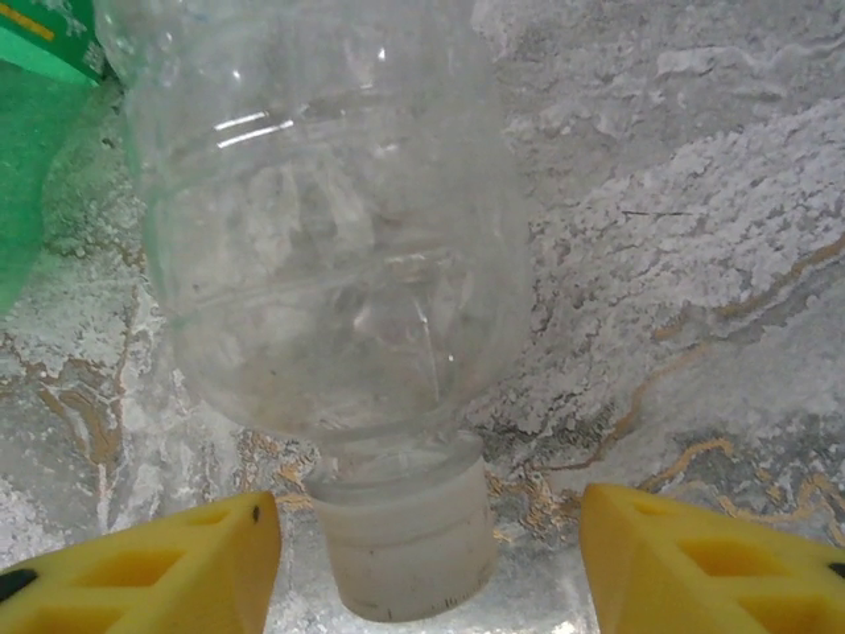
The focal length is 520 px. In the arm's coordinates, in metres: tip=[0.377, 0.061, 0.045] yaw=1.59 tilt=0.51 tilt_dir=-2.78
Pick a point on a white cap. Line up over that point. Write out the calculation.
White cap: pixel (412, 555)
Going straight down, the gripper lands at: (430, 512)
Error right in the image ≈ 0.000 m
Error up in the image ≈ -0.002 m
Image right, in the arm's axes = (cos(yaw), sin(yaw)) = (cos(1.59), sin(1.59)) = (-0.019, 1.000)
Image up, in the arm's axes = (-sin(yaw), cos(yaw)) = (-1.000, -0.019)
Move = error right × image right + error up × image up = 0.000 × (-0.019, 1.000) + (-0.002) × (-1.000, -0.019) = (0.002, 0.000) m
New position = tip + move = (0.377, 0.061) + (0.002, 0.000) = (0.379, 0.061) m
Distance to move = √(0.002² + 0.000²) = 0.002 m
Lined up already (within 0.02 m)? 0.002 < 0.02, so yes
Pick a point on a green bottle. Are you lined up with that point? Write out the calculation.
Green bottle: pixel (50, 53)
Going straight down, the gripper lands at: (430, 512)
Error right in the image ≈ -0.077 m
Error up in the image ≈ 0.093 m
Image right, in the arm's axes = (cos(yaw), sin(yaw)) = (cos(1.59), sin(1.59)) = (-0.019, 1.000)
Image up, in the arm's axes = (-sin(yaw), cos(yaw)) = (-1.000, -0.019)
Move = error right × image right + error up × image up = -0.077 × (-0.019, 1.000) + 0.093 × (-1.000, -0.019) = (-0.092, -0.079) m
New position = tip + move = (0.377, 0.061) + (-0.092, -0.079) = (0.285, -0.018) m
Distance to move = √((-0.092)² + (-0.079)²) = 0.121 m
Lined up (within 0.02 m)? 0.121 ≥ 0.02, so no
